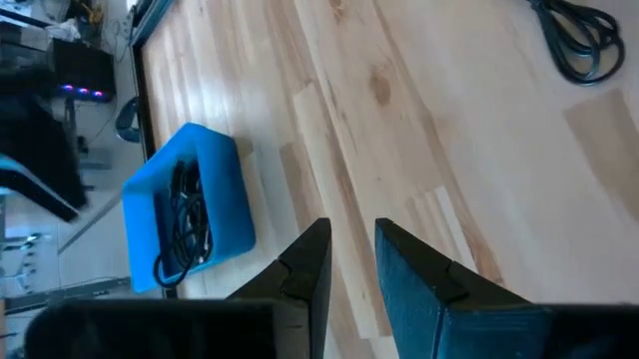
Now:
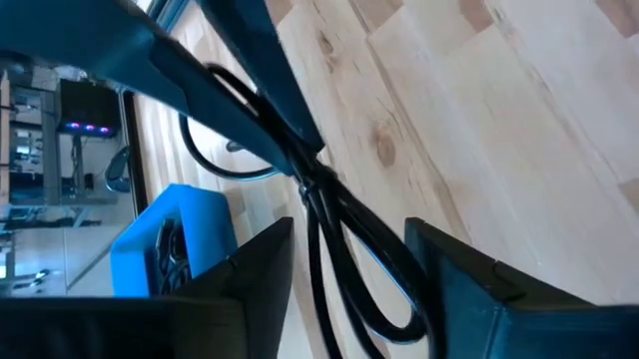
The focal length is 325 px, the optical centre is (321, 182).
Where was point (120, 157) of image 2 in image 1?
[129, 107]
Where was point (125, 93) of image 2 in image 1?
[134, 45]
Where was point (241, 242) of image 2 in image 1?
[247, 180]
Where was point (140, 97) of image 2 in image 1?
[149, 50]
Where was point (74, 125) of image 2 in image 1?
[67, 87]
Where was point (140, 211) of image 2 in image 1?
[150, 157]
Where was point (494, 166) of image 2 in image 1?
[471, 100]
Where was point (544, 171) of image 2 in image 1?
[510, 102]
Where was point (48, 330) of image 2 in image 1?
on the gripper
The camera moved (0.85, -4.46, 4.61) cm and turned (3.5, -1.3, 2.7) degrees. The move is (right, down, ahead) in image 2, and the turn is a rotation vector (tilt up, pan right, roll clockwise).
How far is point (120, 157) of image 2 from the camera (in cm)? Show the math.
In image 1: (129, 107)
Lens distortion: small
With the camera's turn undone = (129, 107) rotated by (-3.5, 1.3, -2.7) degrees = (138, 137)
Shift in y = 137 - 157 = -20 px
Pixels from centre = 137 - 182 = -45 px
Depth = (focal length * move down - pixels from centre * move ahead) / shift = (325 * (-4.46) - (-45) * 4.61) / (-20) = (-1449.5 - (-207.45)) / (-20) = -1242.05 / (-20) = 62.1 cm
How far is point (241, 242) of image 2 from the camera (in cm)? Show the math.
In image 1: (247, 180)
Lens distortion: small
With the camera's turn undone = (247, 180) rotated by (-3.5, 1.3, -2.7) degrees = (255, 203)
Shift in y = 203 - 242 = -39 px
Pixels from centre = 203 - 182 = 21 px
Depth = (focal length * move down - pixels from centre * move ahead) / shift = (325 * (-4.46) - 21 * 4.61) / (-39) = (-1449.5 - 96.81) / (-39) = -1546.31 / (-39) = 39.6 cm
